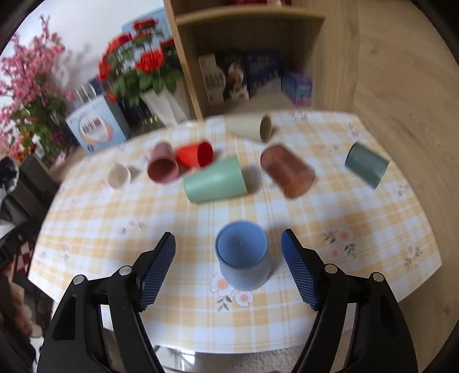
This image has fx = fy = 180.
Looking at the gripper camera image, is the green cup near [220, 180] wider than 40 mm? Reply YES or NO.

YES

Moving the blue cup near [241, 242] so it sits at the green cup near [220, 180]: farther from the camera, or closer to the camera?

farther

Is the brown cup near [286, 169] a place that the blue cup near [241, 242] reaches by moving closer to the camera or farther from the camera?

farther

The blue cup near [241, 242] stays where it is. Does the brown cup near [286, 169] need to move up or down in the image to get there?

down

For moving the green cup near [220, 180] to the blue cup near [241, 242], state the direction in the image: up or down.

down

